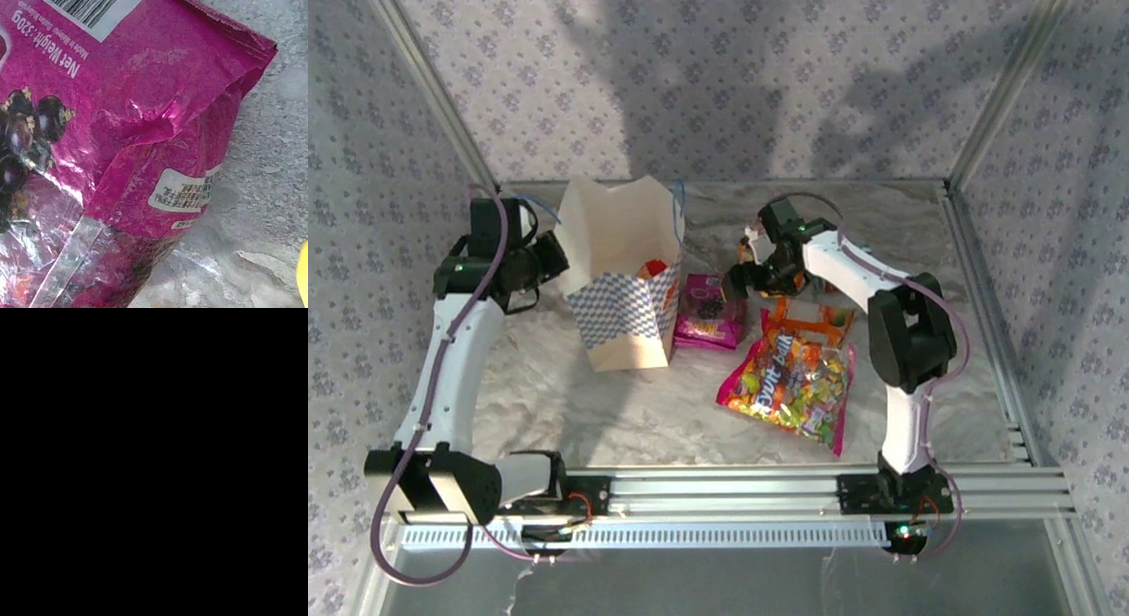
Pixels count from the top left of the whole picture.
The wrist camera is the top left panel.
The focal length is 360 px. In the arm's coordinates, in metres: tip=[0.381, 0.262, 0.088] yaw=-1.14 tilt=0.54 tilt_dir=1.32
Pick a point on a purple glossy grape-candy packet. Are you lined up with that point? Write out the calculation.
Purple glossy grape-candy packet: pixel (55, 106)
Spot straight below the gripper: (159, 233)
Gap right in the image ≈ -0.030 m
Gap up in the image ≈ 0.039 m
Image right, in the arm's axes = (cos(yaw), sin(yaw)) = (cos(-1.14), sin(-1.14)) = (0.418, -0.909)
Image up, in the arm's axes = (-sin(yaw), cos(yaw)) = (0.909, 0.418)
Move = gap right · image right + gap up · image up = -0.030 · (0.418, -0.909) + 0.039 · (0.909, 0.418) = (0.023, 0.044) m
New position = tip + move = (0.381, 0.262) + (0.023, 0.044) = (0.404, 0.306) m
Length of the move = √(0.023² + 0.044²) = 0.050 m
Lined up (within 0.02 m)? 0.050 ≥ 0.02, so no
